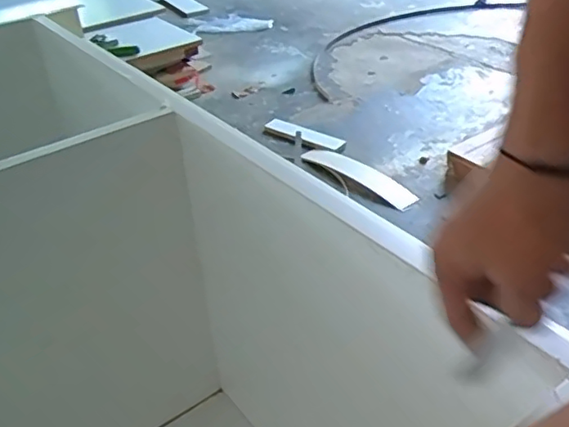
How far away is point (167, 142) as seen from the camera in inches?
25.21

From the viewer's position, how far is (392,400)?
758 millimetres

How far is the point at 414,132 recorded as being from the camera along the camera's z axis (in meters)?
1.636

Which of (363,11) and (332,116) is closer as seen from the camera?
(332,116)

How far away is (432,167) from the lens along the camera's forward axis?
1.484 meters

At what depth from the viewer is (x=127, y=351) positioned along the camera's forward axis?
0.739 metres

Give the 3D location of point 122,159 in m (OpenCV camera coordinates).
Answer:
(-0.167, -0.056, 0.624)

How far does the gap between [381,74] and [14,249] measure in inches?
63.15

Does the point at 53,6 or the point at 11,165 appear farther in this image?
the point at 53,6

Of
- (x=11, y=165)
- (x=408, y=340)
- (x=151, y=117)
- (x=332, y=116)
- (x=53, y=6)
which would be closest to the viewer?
(x=11, y=165)

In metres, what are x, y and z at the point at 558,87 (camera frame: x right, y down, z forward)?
(0.127, -0.058, 0.281)

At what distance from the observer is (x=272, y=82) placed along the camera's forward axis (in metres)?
1.990

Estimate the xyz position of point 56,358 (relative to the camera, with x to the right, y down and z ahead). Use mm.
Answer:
(-259, 164, 689)

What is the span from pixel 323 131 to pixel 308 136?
6.7 centimetres

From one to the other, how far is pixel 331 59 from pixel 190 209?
5.049 ft

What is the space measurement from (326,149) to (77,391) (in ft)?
3.199

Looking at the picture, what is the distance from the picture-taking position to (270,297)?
2.483 feet

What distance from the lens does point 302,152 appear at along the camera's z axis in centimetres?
155.3

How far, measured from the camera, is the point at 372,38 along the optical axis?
7.553 ft

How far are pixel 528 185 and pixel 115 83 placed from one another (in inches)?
43.88

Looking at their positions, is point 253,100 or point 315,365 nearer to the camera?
point 315,365

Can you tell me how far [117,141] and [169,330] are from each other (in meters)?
0.257

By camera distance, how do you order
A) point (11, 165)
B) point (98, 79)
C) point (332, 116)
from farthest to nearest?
point (332, 116), point (98, 79), point (11, 165)
